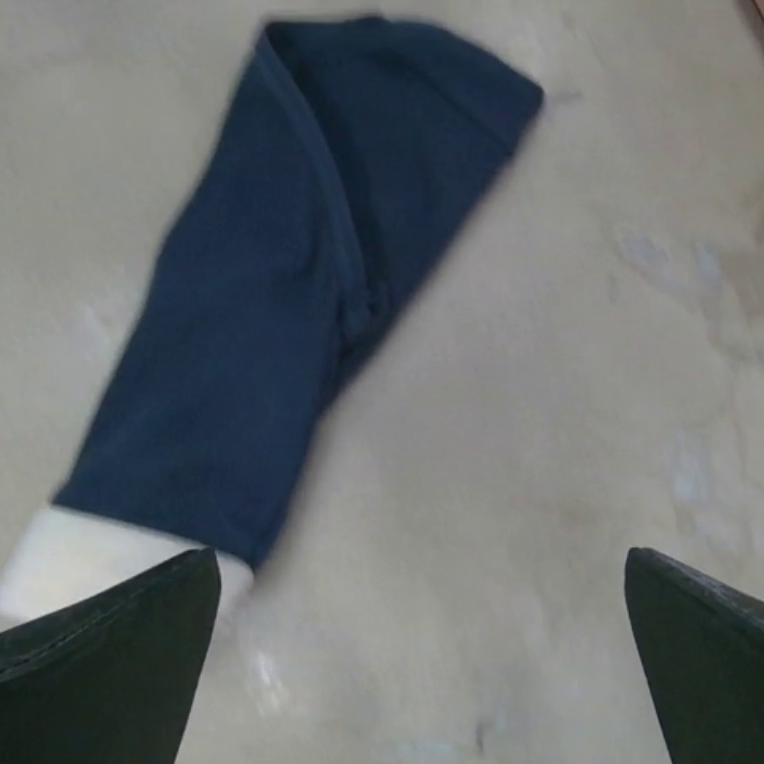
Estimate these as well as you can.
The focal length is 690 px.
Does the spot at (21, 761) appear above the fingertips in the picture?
No.
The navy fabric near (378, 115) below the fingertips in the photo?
No.
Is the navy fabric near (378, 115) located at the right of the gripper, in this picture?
no
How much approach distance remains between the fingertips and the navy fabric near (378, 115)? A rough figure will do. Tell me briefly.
About 6 inches, forward only.
